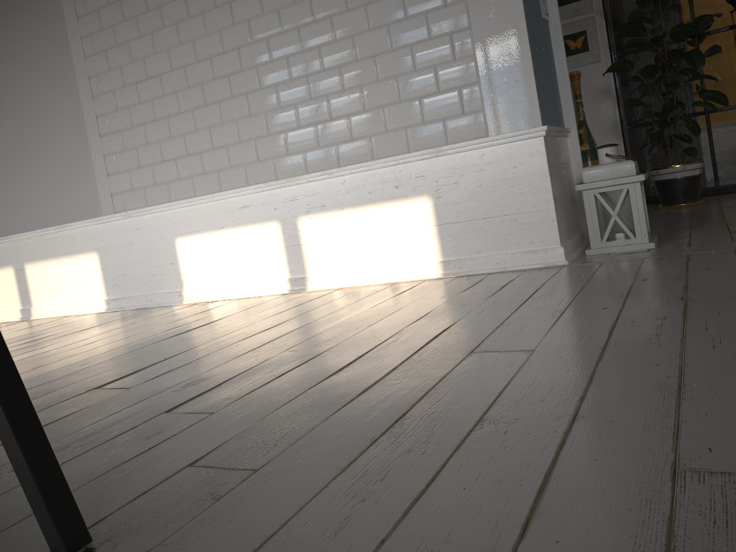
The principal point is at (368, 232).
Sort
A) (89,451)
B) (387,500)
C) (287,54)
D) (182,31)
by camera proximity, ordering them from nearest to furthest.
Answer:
1. (387,500)
2. (89,451)
3. (287,54)
4. (182,31)

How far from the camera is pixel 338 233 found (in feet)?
10.6

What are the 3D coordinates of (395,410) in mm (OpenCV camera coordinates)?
(54, 346, 1240)

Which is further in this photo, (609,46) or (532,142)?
(609,46)

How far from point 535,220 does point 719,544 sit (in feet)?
7.10

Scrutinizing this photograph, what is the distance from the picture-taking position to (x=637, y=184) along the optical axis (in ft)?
9.01

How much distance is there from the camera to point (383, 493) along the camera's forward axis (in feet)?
2.94

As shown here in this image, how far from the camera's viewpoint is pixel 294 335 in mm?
2184

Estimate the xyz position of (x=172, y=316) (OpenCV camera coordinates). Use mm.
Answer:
(-998, 428, 3241)

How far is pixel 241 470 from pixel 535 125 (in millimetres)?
2043

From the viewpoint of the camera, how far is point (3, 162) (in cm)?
437

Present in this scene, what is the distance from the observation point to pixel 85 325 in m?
3.51

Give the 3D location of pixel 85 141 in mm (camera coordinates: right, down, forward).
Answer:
(-1769, -567, 3979)

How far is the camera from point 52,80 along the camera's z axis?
405cm

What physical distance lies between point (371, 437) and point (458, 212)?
1.89 m

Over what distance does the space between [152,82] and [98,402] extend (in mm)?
2385

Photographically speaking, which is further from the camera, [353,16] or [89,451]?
[353,16]

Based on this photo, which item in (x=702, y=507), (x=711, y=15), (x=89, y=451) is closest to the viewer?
(x=702, y=507)

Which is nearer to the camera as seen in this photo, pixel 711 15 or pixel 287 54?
pixel 287 54

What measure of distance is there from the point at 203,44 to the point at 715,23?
377 centimetres

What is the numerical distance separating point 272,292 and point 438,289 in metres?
1.13

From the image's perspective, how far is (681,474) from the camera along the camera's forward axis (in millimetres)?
814

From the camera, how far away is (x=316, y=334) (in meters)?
2.13
